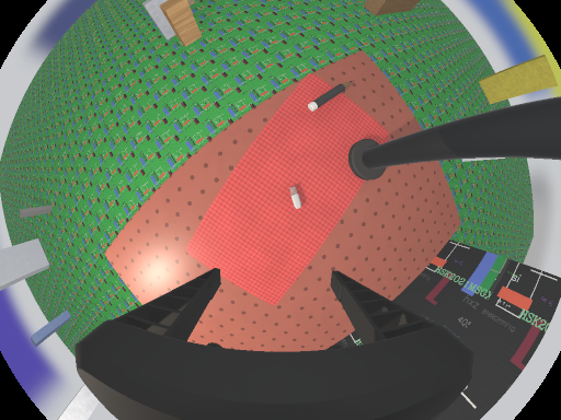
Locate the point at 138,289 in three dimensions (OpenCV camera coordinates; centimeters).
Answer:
(-37.4, 20.9, 38.9)

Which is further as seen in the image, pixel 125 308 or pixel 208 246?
pixel 125 308

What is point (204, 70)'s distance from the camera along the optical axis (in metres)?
1.091

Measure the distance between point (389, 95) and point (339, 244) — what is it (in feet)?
1.295

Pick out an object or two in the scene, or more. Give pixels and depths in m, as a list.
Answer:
- plug [295, 197]: 0.379 m
- marker [328, 95]: 0.354 m

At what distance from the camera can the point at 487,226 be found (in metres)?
1.435

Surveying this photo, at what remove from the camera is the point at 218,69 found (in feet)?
3.607

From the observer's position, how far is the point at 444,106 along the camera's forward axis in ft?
4.066

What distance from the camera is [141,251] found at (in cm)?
38.1

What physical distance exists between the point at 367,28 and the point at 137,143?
2.204 meters

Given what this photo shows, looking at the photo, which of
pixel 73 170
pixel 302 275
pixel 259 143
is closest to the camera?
pixel 259 143

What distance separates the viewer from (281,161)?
15.02 inches

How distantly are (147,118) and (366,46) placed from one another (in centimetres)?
186.7

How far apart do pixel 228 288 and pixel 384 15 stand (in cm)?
261.3

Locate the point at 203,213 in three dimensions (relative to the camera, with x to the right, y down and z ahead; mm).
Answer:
(-160, 8, 383)

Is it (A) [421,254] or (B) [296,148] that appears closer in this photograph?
(B) [296,148]

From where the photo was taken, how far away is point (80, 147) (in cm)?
104.9

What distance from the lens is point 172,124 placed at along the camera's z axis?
1122mm
